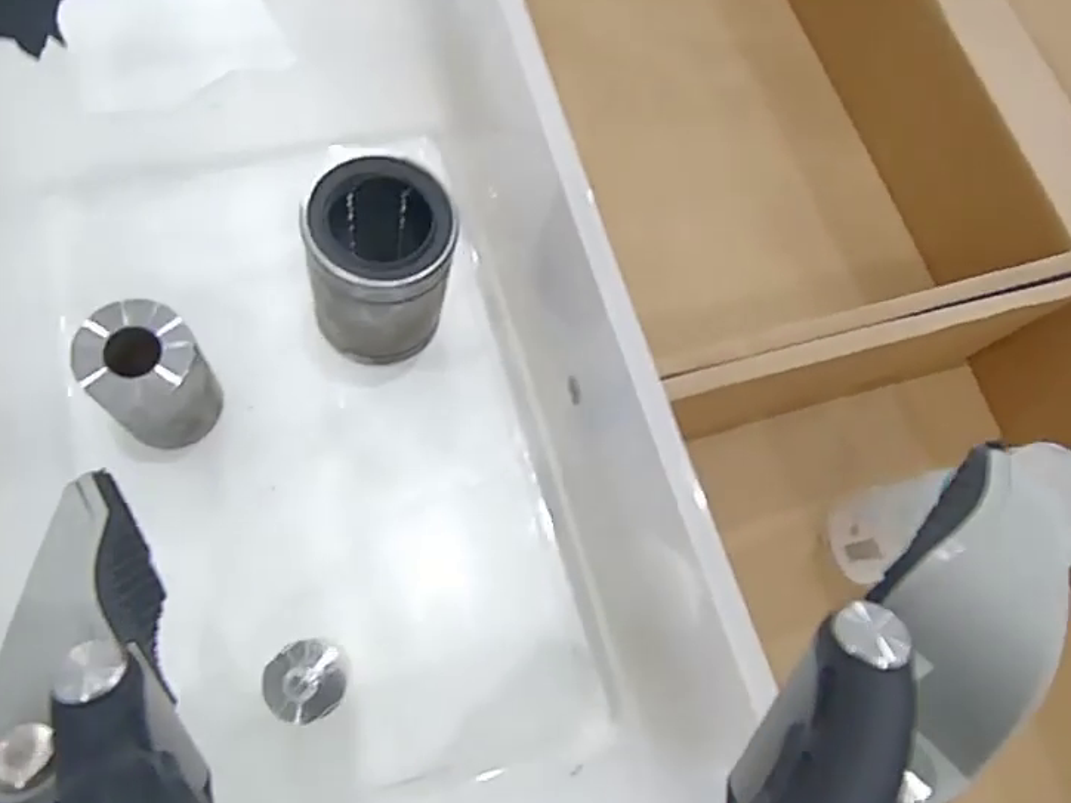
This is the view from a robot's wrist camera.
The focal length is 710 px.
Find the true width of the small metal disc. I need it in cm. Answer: 2.5 centimetres
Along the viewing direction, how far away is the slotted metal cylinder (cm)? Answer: 23.9 centimetres
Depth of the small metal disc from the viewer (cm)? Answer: 20.5 centimetres
